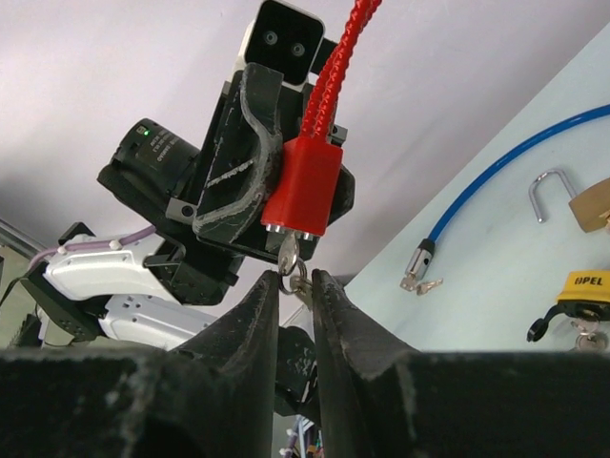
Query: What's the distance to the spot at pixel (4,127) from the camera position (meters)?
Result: about 0.660 meters
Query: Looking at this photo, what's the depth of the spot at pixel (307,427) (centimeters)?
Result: about 56.9 centimeters
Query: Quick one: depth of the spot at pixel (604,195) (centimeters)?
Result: about 40.9 centimeters
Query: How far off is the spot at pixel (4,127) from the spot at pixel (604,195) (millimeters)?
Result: about 843 millimeters
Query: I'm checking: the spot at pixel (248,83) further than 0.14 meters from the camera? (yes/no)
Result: yes
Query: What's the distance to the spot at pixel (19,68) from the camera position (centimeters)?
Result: about 62.9 centimeters
